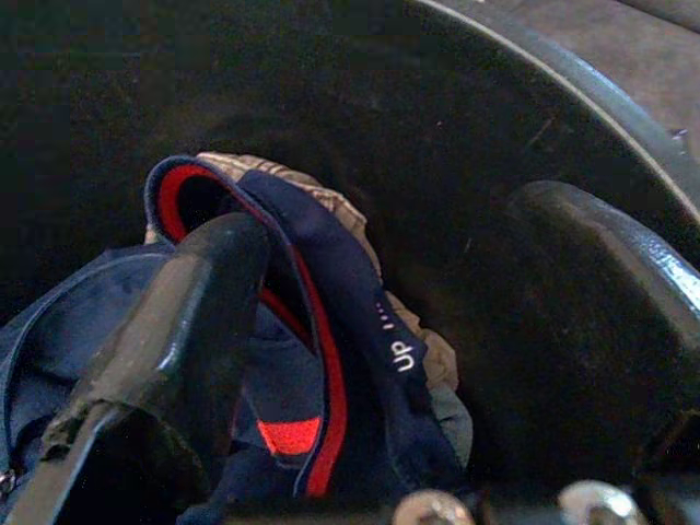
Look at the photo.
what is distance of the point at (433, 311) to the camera around 203 mm
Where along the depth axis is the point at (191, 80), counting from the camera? around 165 mm
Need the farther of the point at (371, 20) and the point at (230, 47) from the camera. the point at (230, 47)
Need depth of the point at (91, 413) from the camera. around 54 mm
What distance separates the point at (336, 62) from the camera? around 135 mm
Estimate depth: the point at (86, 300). around 191 mm
